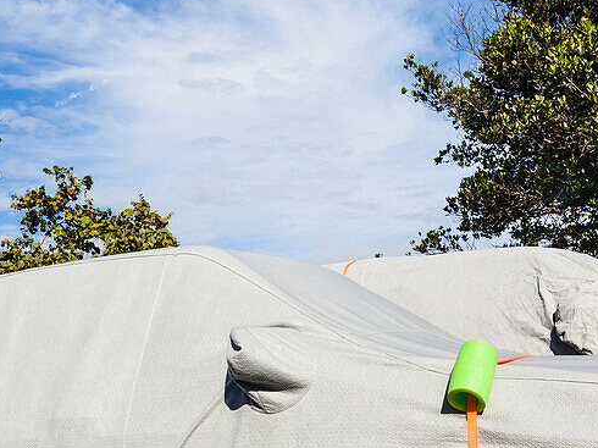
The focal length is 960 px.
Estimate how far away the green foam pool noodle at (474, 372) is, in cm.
306.1
